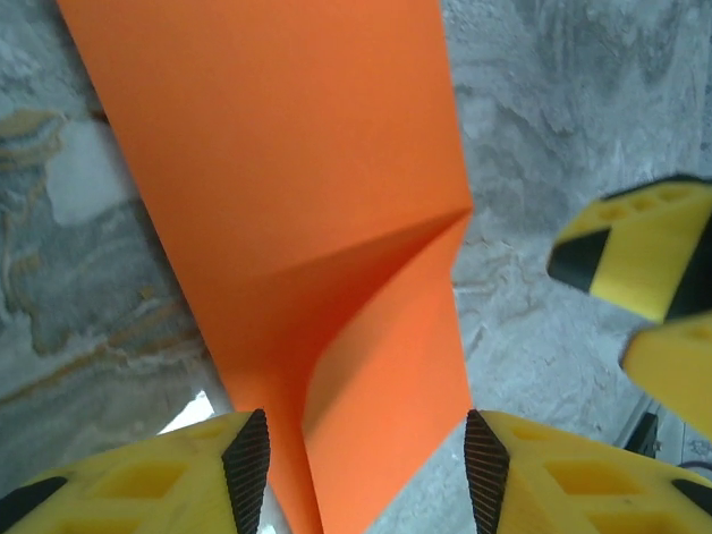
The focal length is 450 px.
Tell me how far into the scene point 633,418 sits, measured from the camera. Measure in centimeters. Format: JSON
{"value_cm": 41.2}
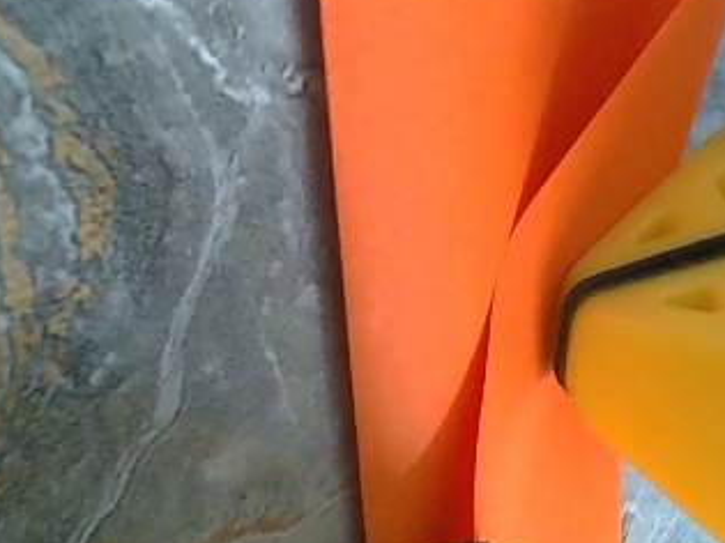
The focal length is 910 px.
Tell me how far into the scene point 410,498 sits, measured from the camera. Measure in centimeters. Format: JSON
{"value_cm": 9.0}
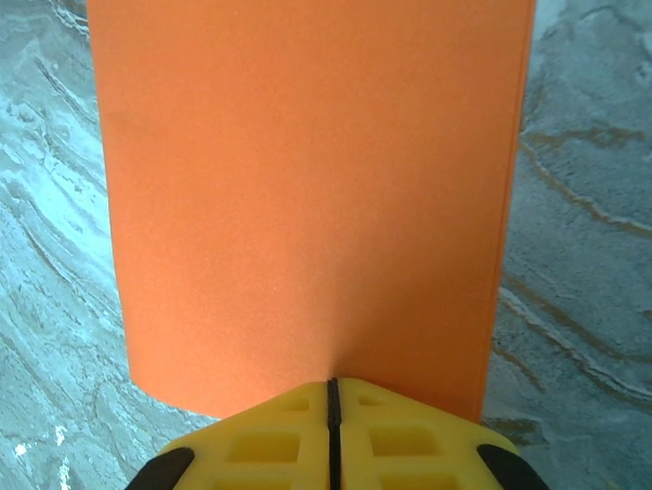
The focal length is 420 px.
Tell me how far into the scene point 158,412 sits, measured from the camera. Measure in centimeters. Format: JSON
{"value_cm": 13.1}
